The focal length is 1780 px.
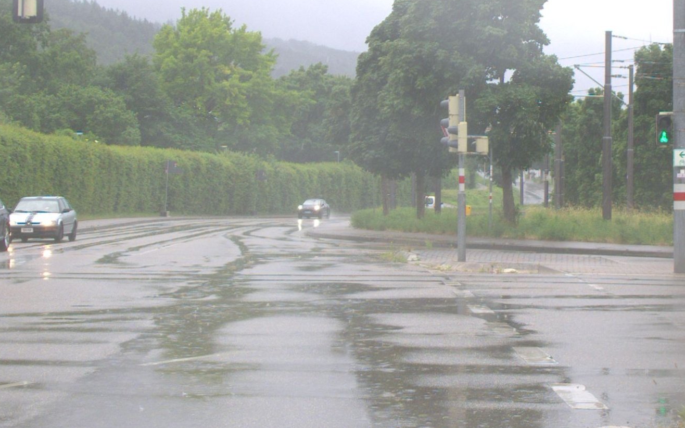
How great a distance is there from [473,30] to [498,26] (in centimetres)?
105

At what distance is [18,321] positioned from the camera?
19.2 m

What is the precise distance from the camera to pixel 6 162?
69041 mm

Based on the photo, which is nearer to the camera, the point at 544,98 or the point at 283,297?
the point at 283,297

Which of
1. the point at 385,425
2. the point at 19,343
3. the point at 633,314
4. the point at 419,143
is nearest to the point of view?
the point at 385,425

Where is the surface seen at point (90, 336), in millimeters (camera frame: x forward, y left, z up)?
(17306, 2443, -1179)

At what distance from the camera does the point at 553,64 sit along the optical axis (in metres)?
53.2

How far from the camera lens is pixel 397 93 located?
54325mm

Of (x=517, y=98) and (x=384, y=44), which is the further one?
(x=384, y=44)

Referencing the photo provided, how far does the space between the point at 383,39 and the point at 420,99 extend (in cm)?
1297

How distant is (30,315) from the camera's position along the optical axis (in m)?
19.5

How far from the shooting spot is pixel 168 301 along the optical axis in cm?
2243

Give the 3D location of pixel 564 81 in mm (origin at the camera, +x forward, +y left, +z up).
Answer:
(53644, -6686, 3967)

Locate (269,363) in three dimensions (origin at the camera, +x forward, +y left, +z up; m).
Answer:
(15.14, 0.62, -1.26)

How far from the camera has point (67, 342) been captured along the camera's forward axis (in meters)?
16.6

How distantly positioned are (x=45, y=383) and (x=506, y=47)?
40115 mm

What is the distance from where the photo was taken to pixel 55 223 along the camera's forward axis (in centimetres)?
5216

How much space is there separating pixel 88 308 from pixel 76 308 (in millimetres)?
149

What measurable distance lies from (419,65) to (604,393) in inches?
1579

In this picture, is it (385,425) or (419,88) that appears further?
(419,88)

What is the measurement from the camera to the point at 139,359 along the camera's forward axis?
15417 mm

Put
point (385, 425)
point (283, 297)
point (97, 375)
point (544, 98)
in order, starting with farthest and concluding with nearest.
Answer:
point (544, 98), point (283, 297), point (97, 375), point (385, 425)

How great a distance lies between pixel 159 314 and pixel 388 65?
4413 centimetres
